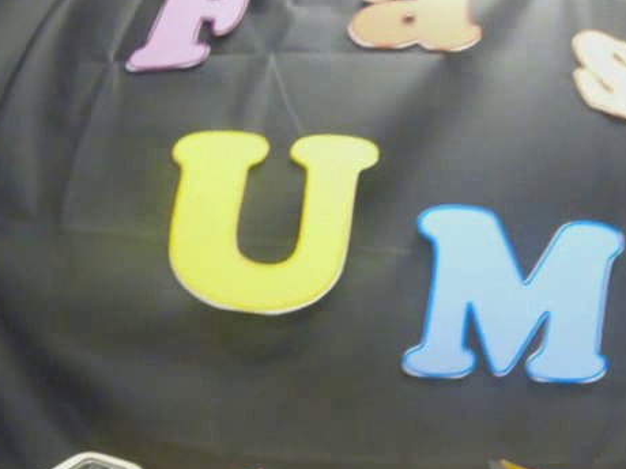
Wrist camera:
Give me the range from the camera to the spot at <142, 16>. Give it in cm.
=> 84.9
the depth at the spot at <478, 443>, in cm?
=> 64.1
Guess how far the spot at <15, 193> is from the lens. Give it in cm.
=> 78.6
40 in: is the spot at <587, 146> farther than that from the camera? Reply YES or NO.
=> NO
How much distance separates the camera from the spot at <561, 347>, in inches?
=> 25.3
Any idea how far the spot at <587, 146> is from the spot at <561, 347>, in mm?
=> 439
